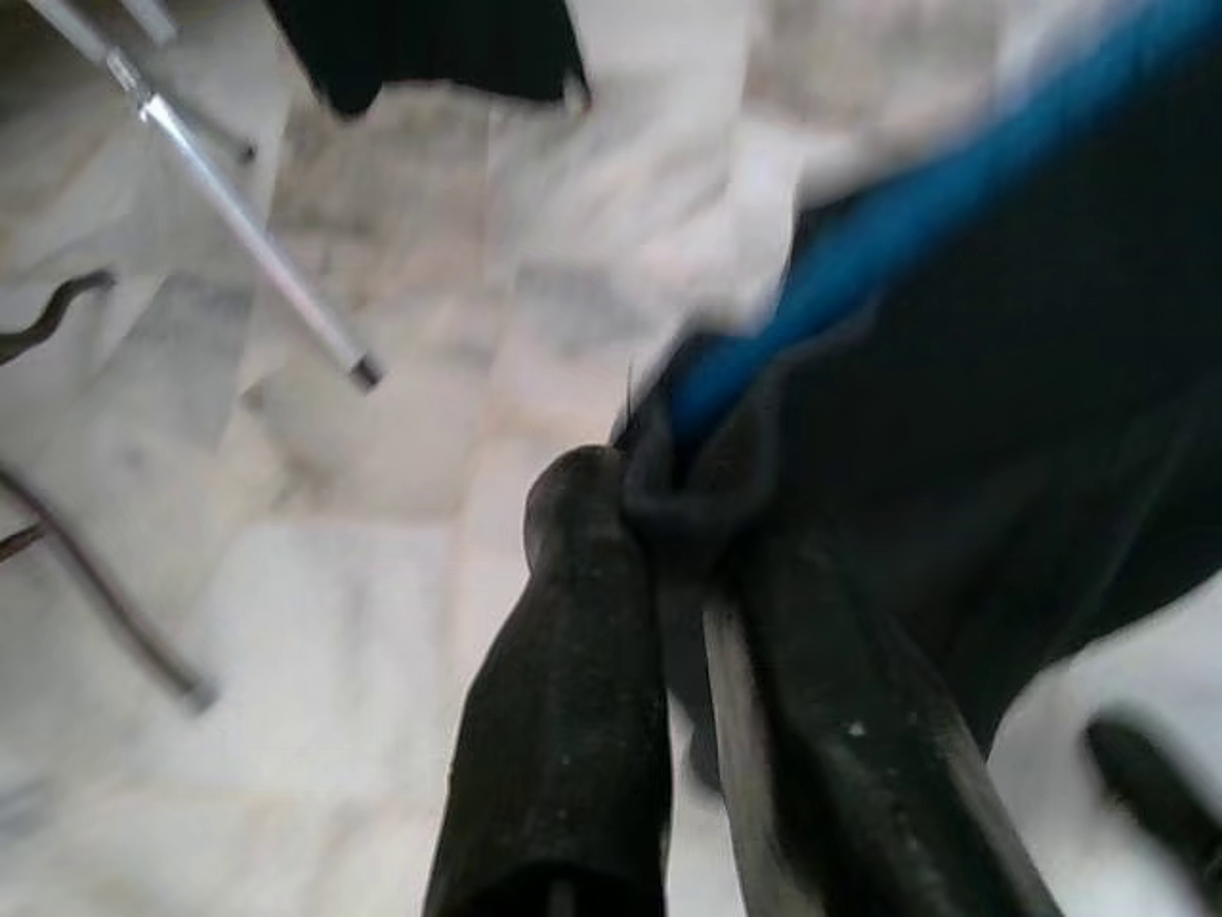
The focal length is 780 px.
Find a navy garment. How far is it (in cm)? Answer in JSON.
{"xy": [537, 58], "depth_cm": 83.8}
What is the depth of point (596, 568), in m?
0.070
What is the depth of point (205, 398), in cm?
94.3
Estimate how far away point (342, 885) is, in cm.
73.0
